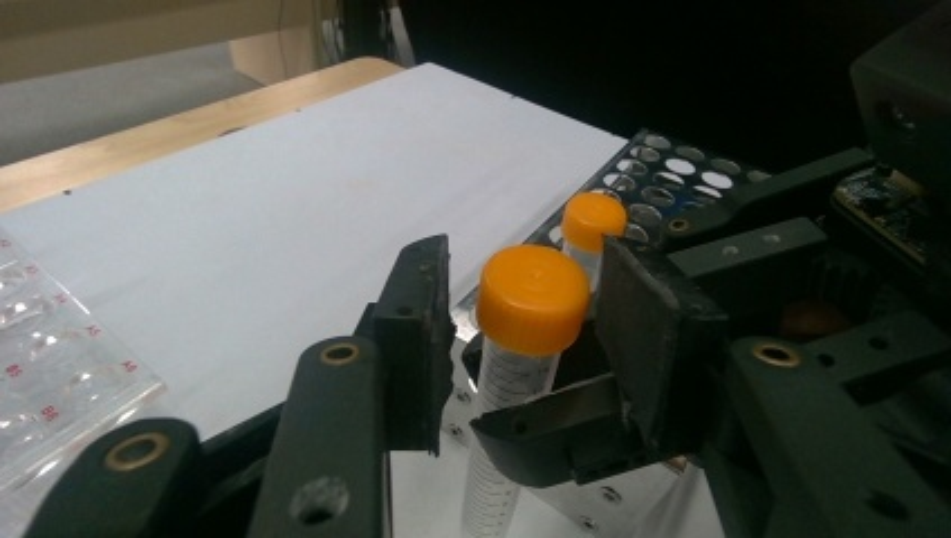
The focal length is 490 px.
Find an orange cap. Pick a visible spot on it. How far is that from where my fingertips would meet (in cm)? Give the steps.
Where the fingertips would meet: pixel (516, 301), depth ≈ 11.4 cm
Orange cap: pixel (532, 285), depth ≈ 9.2 cm
Forward = object depth − fingertip depth = 9.2 − 11.4 = -2.2 cm
Right of the fingertips ≈ 0.1 cm
Down from the fingertips ≈ -0.4 cm
Straight-line distance = √(forward² + right² + down²) = √((-2.2)² + 0.1² + (-0.4)²) = 2.2 cm
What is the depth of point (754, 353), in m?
0.066
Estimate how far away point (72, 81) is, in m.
1.881
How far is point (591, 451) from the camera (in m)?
0.102
